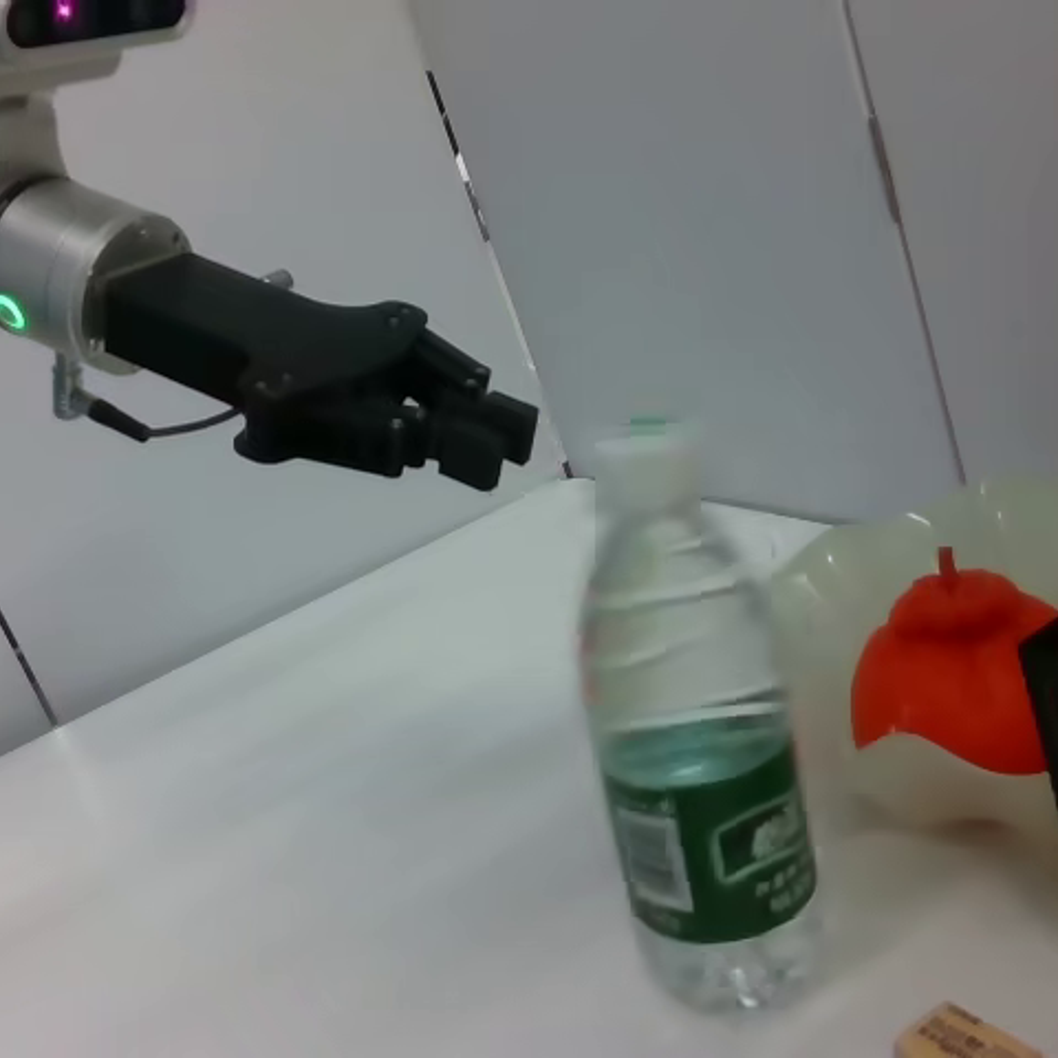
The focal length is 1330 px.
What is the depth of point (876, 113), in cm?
58.6
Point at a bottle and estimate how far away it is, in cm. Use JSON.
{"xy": [688, 704], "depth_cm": 37.9}
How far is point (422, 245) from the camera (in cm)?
93.8
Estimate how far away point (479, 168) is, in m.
0.919
